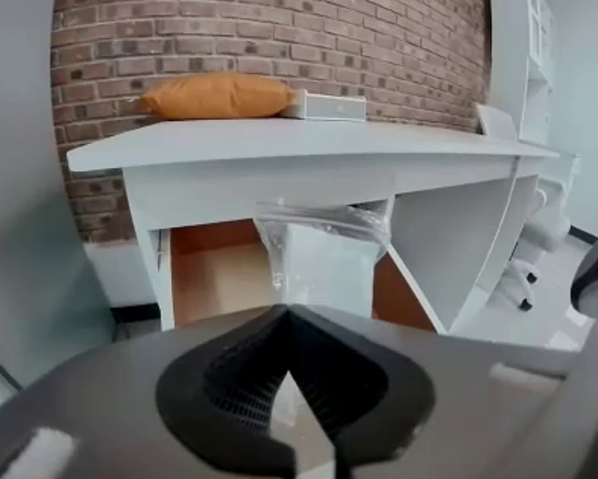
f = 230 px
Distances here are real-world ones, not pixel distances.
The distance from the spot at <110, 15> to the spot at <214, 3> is 31.5 cm.
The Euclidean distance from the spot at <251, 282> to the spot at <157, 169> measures 22.4 cm.
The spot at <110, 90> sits 44.2 cm from the camera.
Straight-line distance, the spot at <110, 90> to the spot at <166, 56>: 19.3 cm.
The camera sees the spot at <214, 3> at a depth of 42.6 cm.
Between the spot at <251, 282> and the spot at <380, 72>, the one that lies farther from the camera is the spot at <380, 72>.
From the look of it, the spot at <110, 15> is 32.4 cm from the camera.
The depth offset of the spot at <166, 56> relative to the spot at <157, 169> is 28.7 cm.
